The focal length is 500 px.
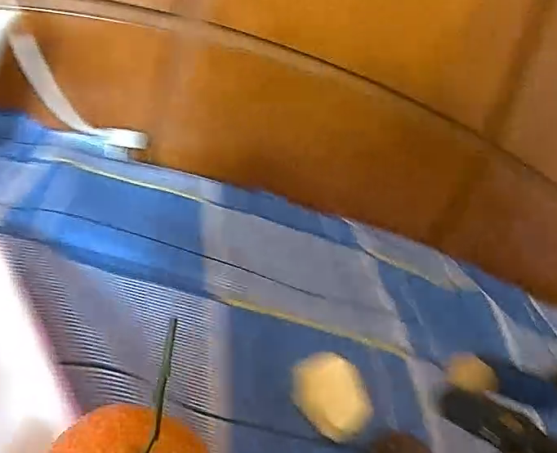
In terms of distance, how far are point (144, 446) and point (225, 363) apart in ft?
0.71

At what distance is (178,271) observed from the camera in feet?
1.21

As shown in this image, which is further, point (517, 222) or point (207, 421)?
point (517, 222)

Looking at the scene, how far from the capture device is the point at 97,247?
0.35m

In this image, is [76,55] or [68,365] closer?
[68,365]

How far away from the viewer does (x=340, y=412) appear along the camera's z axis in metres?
0.28

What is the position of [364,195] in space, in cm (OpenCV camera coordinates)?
(10.8, -4.1, 61.8)

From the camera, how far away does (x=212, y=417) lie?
0.26 meters

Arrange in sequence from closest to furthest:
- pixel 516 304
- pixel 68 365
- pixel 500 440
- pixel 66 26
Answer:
pixel 500 440 < pixel 68 365 < pixel 66 26 < pixel 516 304

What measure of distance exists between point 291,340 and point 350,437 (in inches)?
3.37

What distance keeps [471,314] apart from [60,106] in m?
0.50

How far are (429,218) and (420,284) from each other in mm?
140

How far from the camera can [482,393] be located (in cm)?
21.9

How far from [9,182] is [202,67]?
23.5 centimetres

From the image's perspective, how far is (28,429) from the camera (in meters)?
0.20

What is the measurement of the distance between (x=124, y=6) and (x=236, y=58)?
126mm

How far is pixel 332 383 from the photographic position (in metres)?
0.29

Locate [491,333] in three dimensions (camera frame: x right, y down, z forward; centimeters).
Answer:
(24.1, 10.0, 51.5)

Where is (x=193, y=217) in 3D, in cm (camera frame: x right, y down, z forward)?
(-7.6, -0.8, 45.0)

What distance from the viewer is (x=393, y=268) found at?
1.765 ft

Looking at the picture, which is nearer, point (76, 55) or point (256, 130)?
point (76, 55)

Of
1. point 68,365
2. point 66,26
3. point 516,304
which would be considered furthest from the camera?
point 516,304

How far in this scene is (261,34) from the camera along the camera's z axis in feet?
1.66
